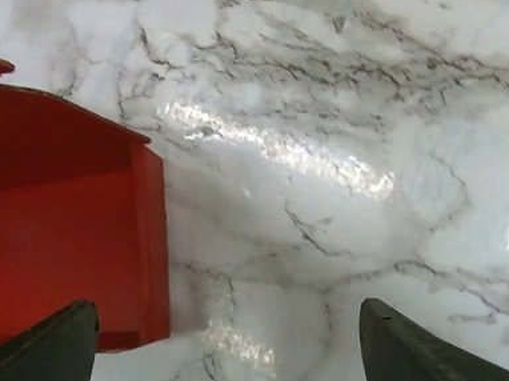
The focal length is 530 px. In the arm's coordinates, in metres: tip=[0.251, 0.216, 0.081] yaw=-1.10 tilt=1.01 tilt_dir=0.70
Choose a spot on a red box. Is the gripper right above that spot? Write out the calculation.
Red box: pixel (37, 195)
Where the gripper would land: (290, 307)
Offset right in the image ≈ -0.128 m
Offset up in the image ≈ 0.056 m
Image right, in the arm's axes = (cos(yaw), sin(yaw)) = (cos(-1.10), sin(-1.10)) = (0.454, -0.891)
Image up, in the arm's axes = (-sin(yaw), cos(yaw)) = (0.891, 0.454)
Move = offset right · image right + offset up · image up = -0.128 · (0.454, -0.891) + 0.056 · (0.891, 0.454) = (-0.008, 0.139) m
New position = tip + move = (0.251, 0.216) + (-0.008, 0.139) = (0.243, 0.355) m
Length of the move = √((-0.008)² + 0.139²) = 0.139 m
Lined up (within 0.02 m)? 0.139 ≥ 0.02, so no
